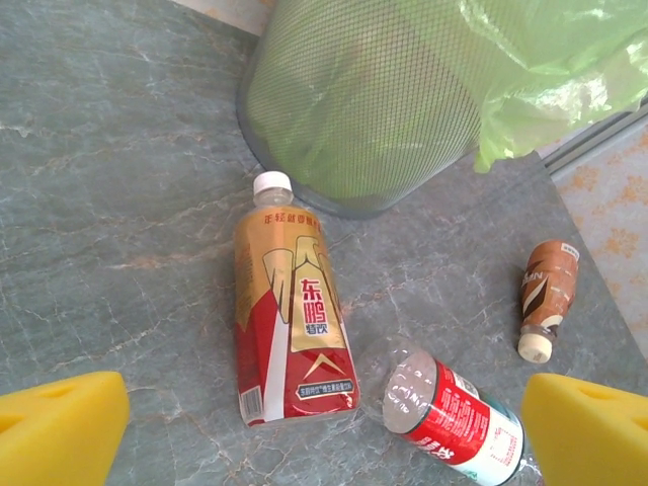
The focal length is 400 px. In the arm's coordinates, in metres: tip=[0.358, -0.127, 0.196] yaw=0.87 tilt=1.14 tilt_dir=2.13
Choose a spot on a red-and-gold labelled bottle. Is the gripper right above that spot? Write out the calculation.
Red-and-gold labelled bottle: at (294, 353)
Spot straight below the gripper: (150, 459)
Error right in the image ~ 0.056 m
Error up in the image ~ 0.053 m
Image right, in the arm's axes = (cos(yaw), sin(yaw)) = (cos(0.87), sin(0.87)) = (0.645, 0.764)
Image up, in the arm's axes = (-sin(yaw), cos(yaw)) = (-0.764, 0.645)
Move = error right * image right + error up * image up = 0.056 * (0.645, 0.764) + 0.053 * (-0.764, 0.645) = (-0.004, 0.077) m
Goal = tip + move = (0.358, -0.127) + (-0.004, 0.077) = (0.354, -0.050) m
Distance to move = sqrt((-0.004)**2 + 0.077**2) = 0.077 m
Lined up (within 0.02 m)? 0.077 >= 0.02, so no
